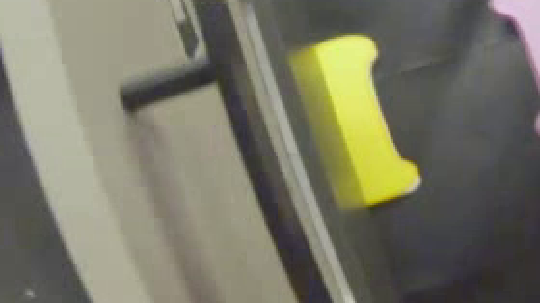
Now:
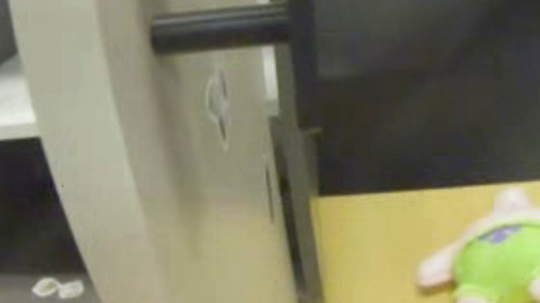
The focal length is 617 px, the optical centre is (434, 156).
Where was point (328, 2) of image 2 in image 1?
[400, 222]
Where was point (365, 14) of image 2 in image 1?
[439, 224]
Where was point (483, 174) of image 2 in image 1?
out of view
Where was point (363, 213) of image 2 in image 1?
out of view
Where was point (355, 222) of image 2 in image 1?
out of view
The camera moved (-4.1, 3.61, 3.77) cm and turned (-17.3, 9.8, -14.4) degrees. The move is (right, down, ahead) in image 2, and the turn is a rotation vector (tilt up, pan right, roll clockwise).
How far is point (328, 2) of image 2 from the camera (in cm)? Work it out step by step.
Same point in image 1: (400, 222)
Lens distortion: too large to triangulate
Depth by eye ≈ 89.8 cm
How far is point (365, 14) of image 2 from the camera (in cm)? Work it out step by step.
Same point in image 1: (439, 224)
Lens distortion: too large to triangulate
Depth by eye ≈ 91.2 cm
